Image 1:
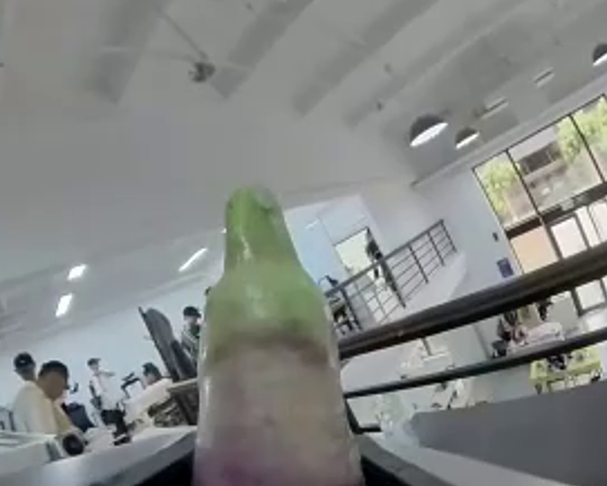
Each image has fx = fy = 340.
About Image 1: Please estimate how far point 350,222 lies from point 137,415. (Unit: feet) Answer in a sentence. A string stretched from point 350,222 to point 137,415 would measure 15.9 ft.
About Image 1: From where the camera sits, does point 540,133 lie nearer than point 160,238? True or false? False
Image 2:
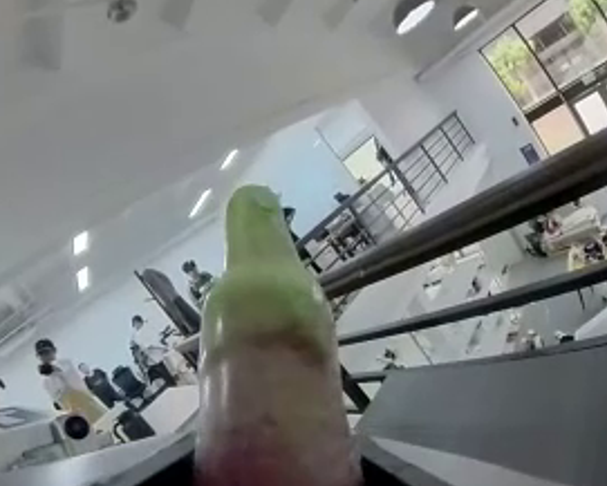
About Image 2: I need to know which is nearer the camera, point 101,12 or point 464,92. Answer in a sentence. Checking point 101,12 against point 464,92, the one with less depth is point 101,12.
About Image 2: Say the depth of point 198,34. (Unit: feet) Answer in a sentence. From the lens, point 198,34 is about 11.0 ft away.
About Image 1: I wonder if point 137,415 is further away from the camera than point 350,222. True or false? False
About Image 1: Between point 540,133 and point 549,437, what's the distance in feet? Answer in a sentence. In the real scene, point 540,133 and point 549,437 are separated by 25.1 ft, point to point.
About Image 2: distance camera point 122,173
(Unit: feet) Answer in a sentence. From the lens, point 122,173 is about 8.2 ft away.
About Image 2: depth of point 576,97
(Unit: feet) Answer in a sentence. From the lens, point 576,97 is about 17.1 ft away.
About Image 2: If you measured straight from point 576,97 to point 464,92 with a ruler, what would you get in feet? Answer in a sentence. The Euclidean distance from point 576,97 to point 464,92 measures 7.1 ft.
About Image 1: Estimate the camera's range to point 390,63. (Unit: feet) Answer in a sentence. The z-distance from the camera to point 390,63 is 15.1 ft.
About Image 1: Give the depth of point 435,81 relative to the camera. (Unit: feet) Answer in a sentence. Point 435,81 has a depth from the camera of 17.6 ft.
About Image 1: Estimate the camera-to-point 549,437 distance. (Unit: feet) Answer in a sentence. Point 549,437 has a depth from the camera of 1.8 ft.
